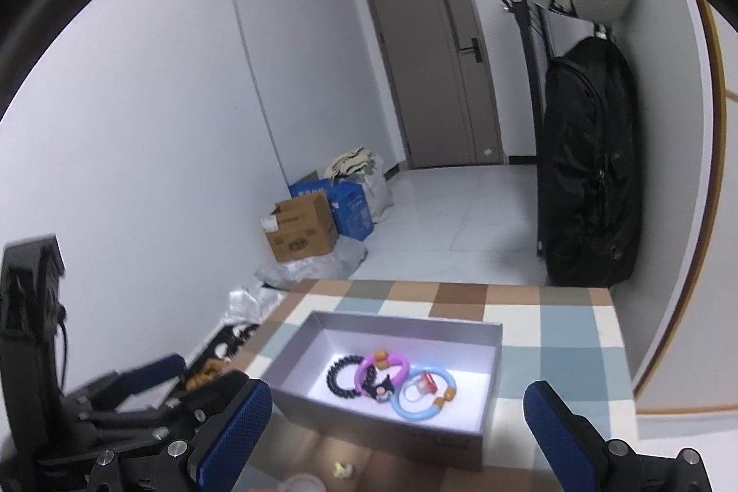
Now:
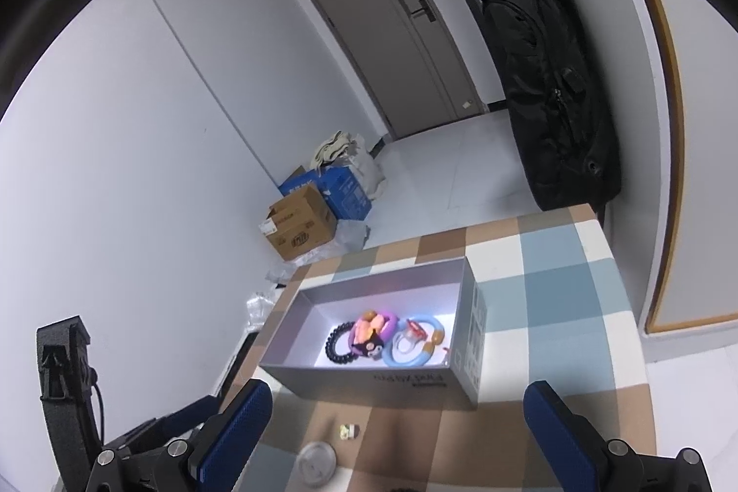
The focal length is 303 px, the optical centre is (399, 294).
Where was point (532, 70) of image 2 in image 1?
[584, 146]
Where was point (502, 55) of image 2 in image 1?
[557, 122]
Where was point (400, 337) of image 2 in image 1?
[408, 384]
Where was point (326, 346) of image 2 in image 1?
[327, 375]
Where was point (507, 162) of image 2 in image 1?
[517, 218]
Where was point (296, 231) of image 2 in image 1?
[296, 236]
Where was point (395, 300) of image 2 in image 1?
[412, 347]
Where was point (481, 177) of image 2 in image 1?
[488, 227]
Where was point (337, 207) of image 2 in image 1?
[341, 221]
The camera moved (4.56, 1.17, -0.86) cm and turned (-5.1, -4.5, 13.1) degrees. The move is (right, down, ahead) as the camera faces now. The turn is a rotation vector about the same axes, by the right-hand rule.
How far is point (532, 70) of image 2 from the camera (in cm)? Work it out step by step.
In image 1: (584, 146)
Lens distortion: too large to triangulate
Estimated depth ≈ 29.1 cm
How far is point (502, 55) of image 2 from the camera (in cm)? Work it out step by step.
In image 1: (557, 122)
Lens distortion: too large to triangulate
Estimated depth ≈ 32.6 cm
